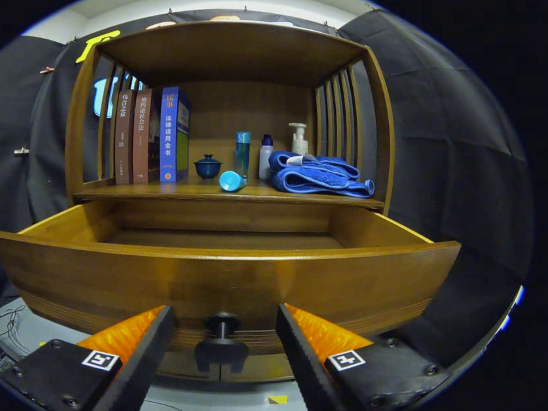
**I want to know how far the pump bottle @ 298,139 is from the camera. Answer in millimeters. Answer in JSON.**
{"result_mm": 540}

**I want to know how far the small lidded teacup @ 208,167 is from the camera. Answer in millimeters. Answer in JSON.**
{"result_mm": 494}

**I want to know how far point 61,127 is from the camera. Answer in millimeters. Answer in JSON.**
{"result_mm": 617}

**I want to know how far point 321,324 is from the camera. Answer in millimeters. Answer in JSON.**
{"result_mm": 106}

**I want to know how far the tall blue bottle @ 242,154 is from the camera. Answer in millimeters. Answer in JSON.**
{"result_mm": 518}

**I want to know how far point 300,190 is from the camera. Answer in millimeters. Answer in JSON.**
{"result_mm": 350}

